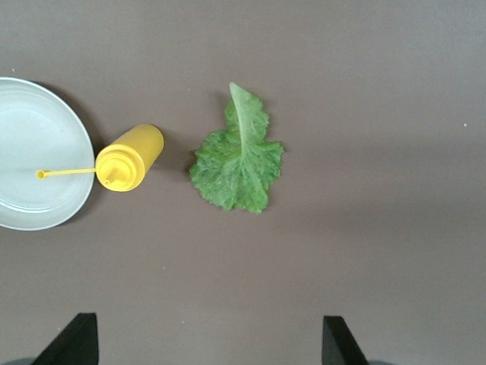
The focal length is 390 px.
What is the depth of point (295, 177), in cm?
52.0
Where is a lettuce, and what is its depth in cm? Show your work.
Pixel: (239, 156)
Opposite edges: (217, 206), (265, 112)
Apparent span = √((265 − 217)² + (206 − 112)²) = 106 px
Physical span ≈ 14.0 cm
Depth = focal length × physical span ÷ apparent span = 390 × 14.0 ÷ 106 = 51.5 cm
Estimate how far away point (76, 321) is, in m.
0.140
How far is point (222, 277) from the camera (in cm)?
56.4
